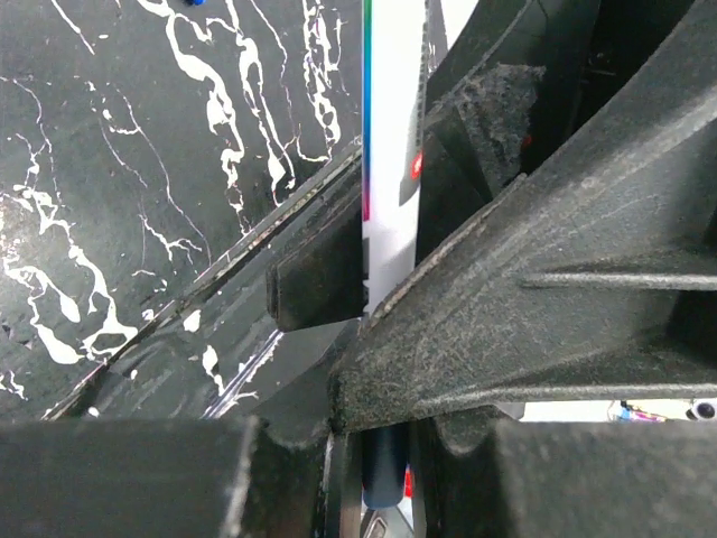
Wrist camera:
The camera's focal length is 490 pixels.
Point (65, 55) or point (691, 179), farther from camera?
Point (65, 55).

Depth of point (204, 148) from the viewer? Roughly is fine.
30 centimeters.

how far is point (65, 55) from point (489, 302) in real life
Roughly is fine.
24 centimeters.

